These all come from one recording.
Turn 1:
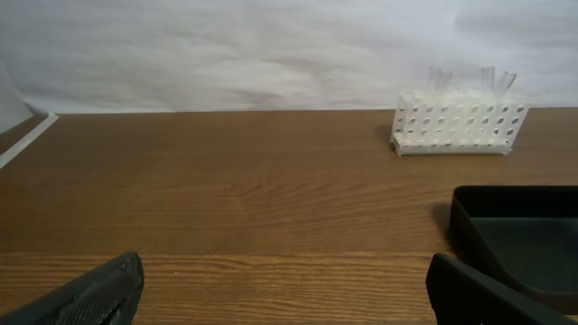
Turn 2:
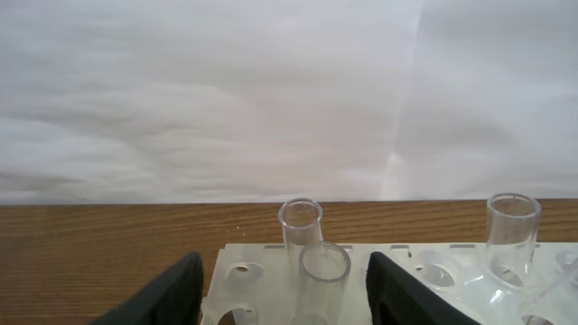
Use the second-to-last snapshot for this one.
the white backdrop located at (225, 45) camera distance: 565 mm
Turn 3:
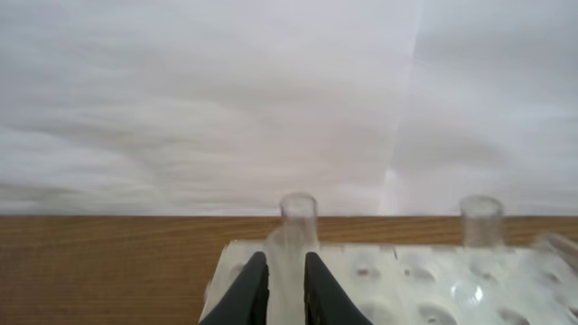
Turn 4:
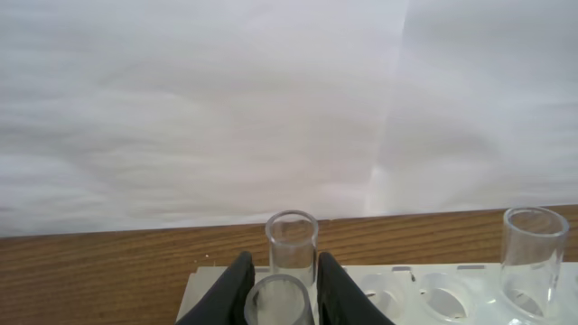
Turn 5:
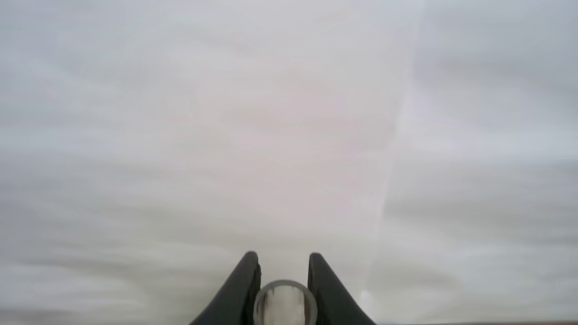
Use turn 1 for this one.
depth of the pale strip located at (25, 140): 557 mm
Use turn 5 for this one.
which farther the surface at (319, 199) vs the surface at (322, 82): The surface at (319, 199)
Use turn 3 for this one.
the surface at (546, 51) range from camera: 224 mm
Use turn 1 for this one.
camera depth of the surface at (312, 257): 311 mm
